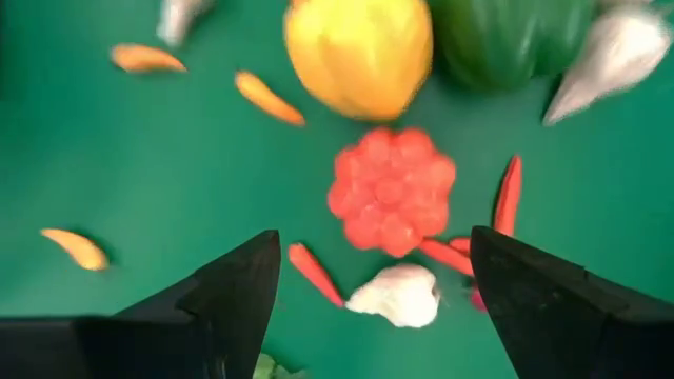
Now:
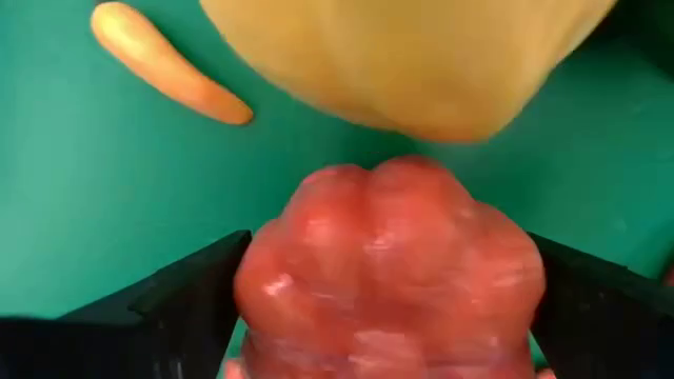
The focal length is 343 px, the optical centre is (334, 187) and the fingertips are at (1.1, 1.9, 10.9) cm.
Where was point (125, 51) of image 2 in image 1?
[250, 93]
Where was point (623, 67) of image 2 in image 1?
[464, 93]
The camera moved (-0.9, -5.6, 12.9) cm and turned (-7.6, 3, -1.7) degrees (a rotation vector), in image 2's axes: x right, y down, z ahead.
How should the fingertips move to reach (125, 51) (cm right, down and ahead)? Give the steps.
In image 1: (250, 93)
Lens distortion: small
Without the rotation = (250, 93) rotated by (7.6, -3, 1.7) degrees = (230, 37)
Parallax in x = 230 - 125 = 105 px
Pixels from centre = 230 - 334 = -104 px
Depth = (focal length * move right - pixels from centre * move ahead) / parallax = (343 * (-0.9) - (-104) * 12.9) / 105 = (-308.7 - (-1341.6)) / 105 = 1032.9 / 105 = 9.8 cm
Right of the camera: about -6.1 cm
Down from the camera: about -4.0 cm
From the fingertips = (right, down, depth) - fingertips = (-6.1, -4.0, 9.8) - (1.1, 1.9, 10.9) = (-7.2, -5.9, -1.1) cm
If I closed now, would that point be between the fingertips? no
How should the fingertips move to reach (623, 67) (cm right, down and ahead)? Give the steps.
In image 1: (464, 93)
Lens distortion: small
Without the rotation = (464, 93) rotated by (7.6, -3, 1.7) degrees = (453, 48)
Parallax in x = 453 - 623 = -170 px
Pixels from centre = 453 - 334 = 119 px
Depth = (focal length * move right - pixels from centre * move ahead) / parallax = (343 * (-0.9) - 119 * 12.9) / (-170) = (-308.7 - 1535.1) / (-170) = -1843.8 / (-170) = 10.8 cm
Right of the camera = (x - centre x) * depth / focal length = (623 - 334) * 10.8 / 343 = 9.1 cm
Down from the camera = (y - centre y) * depth / focal length = (67 - 187) * 10.8 / 343 = -3.8 cm
From the fingertips = (right, down, depth) - fingertips = (9.1, -3.8, 10.8) - (1.1, 1.9, 10.9) = (8.0, -5.7, -0.1) cm
If I closed now, would that point be between the fingertips? no
